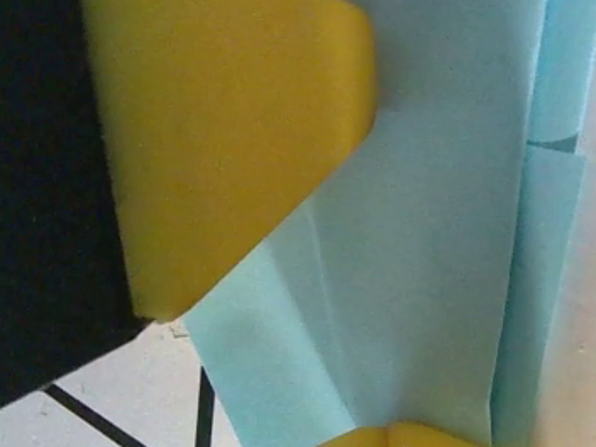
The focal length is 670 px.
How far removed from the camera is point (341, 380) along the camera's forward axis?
0.097 metres

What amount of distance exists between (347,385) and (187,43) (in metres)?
0.059

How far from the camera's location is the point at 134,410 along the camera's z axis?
0.444 ft

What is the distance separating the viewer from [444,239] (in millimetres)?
83

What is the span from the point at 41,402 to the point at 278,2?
5.05 inches

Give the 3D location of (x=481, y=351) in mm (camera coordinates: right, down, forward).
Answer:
(23, 16, 82)

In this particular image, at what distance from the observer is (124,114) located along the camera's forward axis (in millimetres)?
53

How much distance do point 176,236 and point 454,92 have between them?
0.130 feet

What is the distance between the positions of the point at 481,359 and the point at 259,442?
44 mm

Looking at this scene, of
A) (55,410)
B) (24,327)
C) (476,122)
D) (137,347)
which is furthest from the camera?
(55,410)

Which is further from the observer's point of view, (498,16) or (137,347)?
(137,347)

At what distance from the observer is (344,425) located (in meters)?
0.098

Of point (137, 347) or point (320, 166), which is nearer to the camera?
point (320, 166)

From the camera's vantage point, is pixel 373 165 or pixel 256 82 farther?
pixel 373 165

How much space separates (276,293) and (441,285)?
28 millimetres

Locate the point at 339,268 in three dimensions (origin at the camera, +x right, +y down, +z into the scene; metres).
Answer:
(0.006, 0.006, 0.094)

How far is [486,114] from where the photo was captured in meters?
0.077

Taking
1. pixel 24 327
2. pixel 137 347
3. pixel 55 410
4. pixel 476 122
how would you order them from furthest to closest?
1. pixel 55 410
2. pixel 137 347
3. pixel 476 122
4. pixel 24 327

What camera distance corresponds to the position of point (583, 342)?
0.244ft

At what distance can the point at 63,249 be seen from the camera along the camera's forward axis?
0.176ft

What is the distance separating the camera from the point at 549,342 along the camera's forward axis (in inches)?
3.03

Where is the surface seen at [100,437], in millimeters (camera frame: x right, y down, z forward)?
(-41, 45, 145)
